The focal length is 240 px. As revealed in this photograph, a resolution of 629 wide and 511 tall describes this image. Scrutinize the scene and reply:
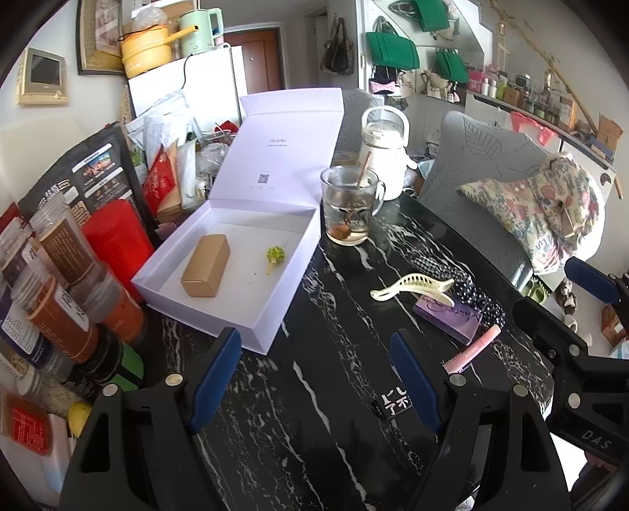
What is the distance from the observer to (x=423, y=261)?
0.32 m

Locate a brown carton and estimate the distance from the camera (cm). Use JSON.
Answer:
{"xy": [205, 266], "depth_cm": 31.5}

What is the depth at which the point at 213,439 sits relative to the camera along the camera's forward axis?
19.0 centimetres

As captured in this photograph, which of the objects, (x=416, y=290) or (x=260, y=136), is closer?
(x=416, y=290)

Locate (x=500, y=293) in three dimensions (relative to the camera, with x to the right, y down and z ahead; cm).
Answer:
(29.6, 4.3, 29.7)

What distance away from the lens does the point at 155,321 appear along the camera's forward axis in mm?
298

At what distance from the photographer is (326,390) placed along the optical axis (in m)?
0.23

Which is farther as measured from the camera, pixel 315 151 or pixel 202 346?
pixel 315 151

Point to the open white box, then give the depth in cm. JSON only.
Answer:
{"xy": [223, 310], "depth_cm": 30.8}

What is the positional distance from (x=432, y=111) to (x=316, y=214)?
2248 millimetres

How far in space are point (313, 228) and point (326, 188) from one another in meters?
0.06

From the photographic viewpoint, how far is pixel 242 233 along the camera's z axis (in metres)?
0.42

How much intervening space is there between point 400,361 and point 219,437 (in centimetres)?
21.6

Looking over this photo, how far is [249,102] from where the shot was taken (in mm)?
421

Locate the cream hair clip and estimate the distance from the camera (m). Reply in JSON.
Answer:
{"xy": [413, 289], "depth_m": 0.294}

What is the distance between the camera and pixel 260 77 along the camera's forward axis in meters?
2.83

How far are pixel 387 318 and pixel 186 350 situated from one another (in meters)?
0.26

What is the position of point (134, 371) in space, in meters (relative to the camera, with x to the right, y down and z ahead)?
(-0.221, 0.129, 0.216)

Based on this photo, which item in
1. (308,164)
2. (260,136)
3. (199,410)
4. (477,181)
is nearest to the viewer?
(199,410)

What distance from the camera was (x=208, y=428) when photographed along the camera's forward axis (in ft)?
0.65
